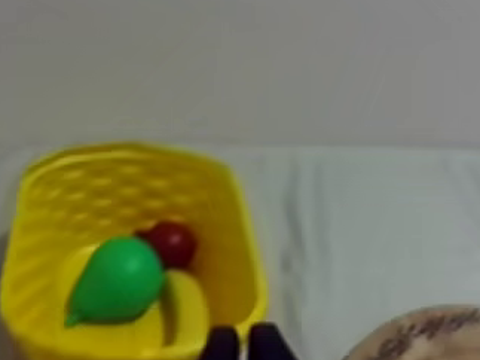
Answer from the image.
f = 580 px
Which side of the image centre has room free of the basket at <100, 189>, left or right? Right
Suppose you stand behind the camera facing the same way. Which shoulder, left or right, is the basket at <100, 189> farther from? Right
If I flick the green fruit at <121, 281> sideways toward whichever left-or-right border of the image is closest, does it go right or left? Left
